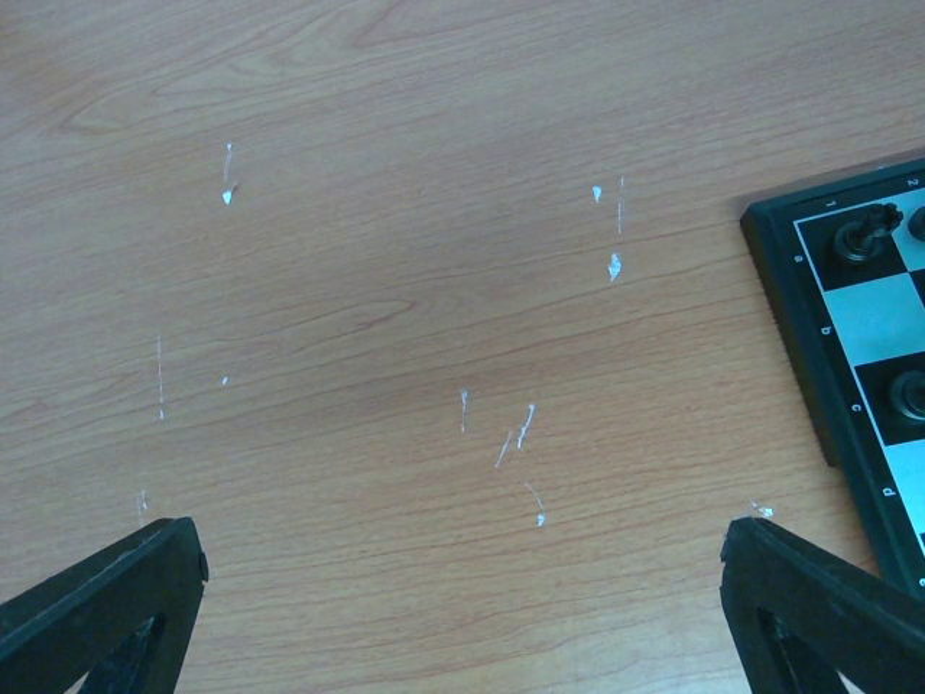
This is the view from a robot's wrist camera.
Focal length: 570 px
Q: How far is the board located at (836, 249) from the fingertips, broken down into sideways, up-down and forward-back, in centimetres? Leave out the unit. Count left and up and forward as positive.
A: [-15.1, 1.3, 15.1]
